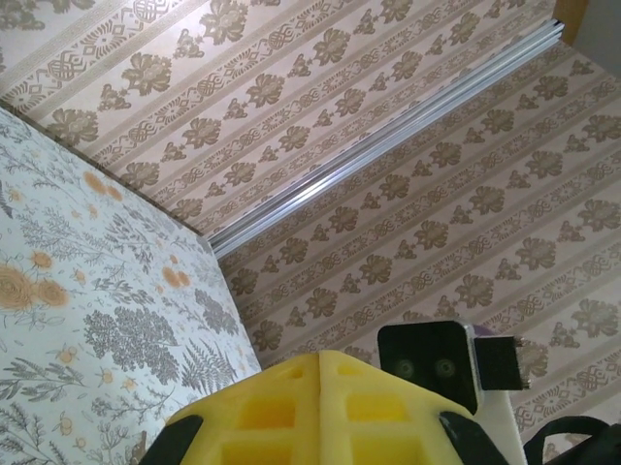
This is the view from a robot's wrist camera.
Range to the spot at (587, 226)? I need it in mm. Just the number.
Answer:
699
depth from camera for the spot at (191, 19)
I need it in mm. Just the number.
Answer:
517
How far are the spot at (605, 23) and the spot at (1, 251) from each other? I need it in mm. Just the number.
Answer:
1172
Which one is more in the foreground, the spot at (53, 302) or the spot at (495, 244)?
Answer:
spot at (53, 302)
